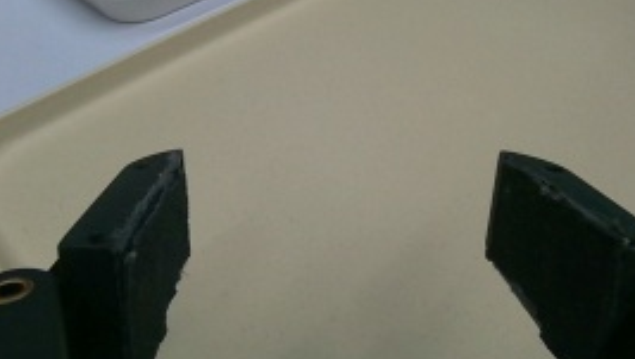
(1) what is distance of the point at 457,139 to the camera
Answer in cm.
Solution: 22.0cm.
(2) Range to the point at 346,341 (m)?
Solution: 0.158m.
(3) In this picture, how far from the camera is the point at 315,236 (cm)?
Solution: 18.5cm.
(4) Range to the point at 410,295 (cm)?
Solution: 16.9cm.
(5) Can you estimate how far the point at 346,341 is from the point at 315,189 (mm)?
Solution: 62mm.
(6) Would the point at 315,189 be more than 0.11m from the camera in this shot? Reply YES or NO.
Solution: YES.
